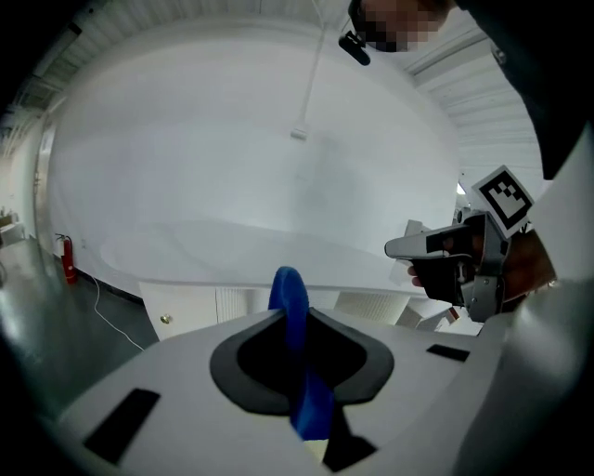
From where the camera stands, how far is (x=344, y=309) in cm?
54.3

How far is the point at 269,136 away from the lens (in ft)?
2.26

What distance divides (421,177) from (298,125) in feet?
3.88

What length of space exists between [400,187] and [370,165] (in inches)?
13.70

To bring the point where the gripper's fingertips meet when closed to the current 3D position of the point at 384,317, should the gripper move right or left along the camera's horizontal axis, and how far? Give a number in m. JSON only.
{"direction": "right", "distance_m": 0.337}

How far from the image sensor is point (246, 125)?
0.65 meters

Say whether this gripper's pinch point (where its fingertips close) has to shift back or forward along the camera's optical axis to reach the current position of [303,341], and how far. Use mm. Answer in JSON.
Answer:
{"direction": "back", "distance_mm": 21}

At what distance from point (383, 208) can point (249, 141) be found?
1017mm

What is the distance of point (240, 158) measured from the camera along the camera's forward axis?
0.69 meters

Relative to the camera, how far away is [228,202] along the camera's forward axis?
731mm

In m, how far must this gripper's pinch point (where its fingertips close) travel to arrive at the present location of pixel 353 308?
0.51

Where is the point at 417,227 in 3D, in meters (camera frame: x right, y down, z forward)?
(1.000, -0.095, 0.956)

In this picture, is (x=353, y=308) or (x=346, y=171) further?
(x=346, y=171)

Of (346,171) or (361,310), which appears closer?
(361,310)

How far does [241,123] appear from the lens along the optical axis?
63.6 centimetres

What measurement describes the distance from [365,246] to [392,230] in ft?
0.97

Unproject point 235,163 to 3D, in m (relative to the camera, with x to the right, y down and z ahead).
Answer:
(-0.341, -0.419, 0.687)

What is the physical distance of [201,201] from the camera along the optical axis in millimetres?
694

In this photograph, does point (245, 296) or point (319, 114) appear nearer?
point (245, 296)

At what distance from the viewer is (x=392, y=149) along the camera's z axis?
0.86 metres

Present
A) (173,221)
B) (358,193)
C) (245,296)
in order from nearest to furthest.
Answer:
(245,296) → (173,221) → (358,193)

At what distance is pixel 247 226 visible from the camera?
0.78 meters

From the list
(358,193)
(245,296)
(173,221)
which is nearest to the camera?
(245,296)

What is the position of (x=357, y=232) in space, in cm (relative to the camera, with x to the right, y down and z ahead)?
(43.3, -4.1, 94.9)

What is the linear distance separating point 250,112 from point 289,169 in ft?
1.38

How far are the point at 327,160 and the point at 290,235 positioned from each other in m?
0.52

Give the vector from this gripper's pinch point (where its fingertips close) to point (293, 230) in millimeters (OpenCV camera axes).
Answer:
(-27, -105, 737)
